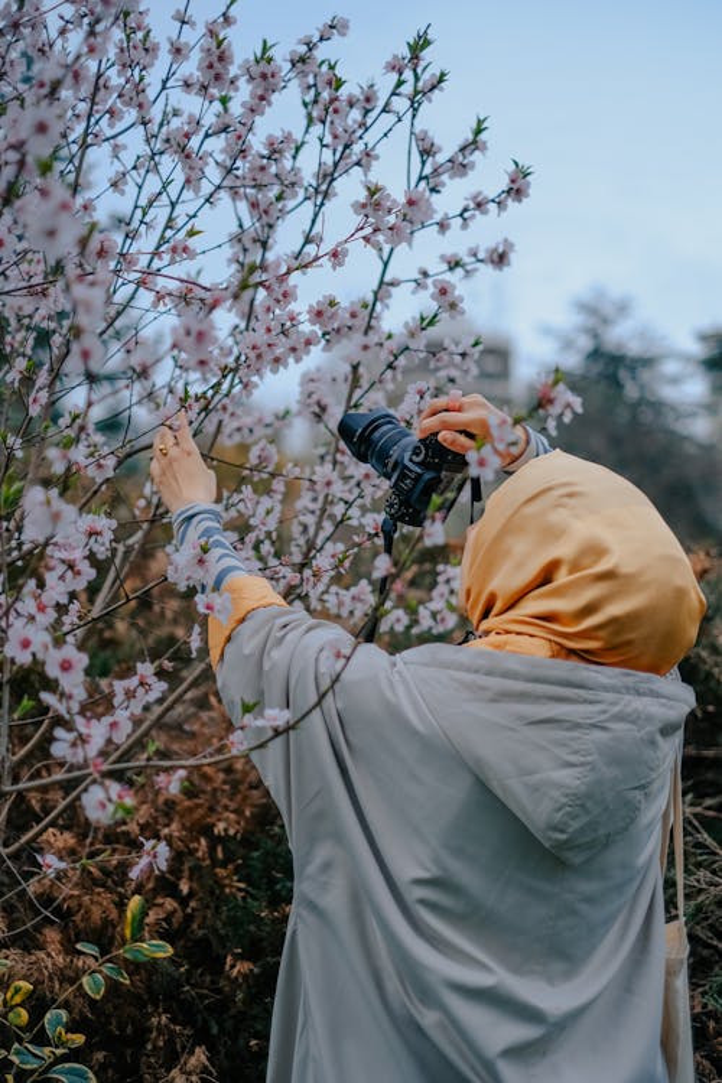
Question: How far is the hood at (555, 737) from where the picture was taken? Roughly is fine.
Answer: Looks like 1.21 meters.

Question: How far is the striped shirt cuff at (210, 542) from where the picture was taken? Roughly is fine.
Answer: Looks like 1.32 meters.

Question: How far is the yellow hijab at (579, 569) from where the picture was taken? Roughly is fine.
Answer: Looks like 1.25 meters.

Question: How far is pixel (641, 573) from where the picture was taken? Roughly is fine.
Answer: Looks like 1.23 meters.

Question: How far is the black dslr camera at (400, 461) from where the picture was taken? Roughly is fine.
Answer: Looks like 1.42 meters.

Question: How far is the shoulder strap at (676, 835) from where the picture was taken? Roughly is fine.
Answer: Looks like 1.47 meters.

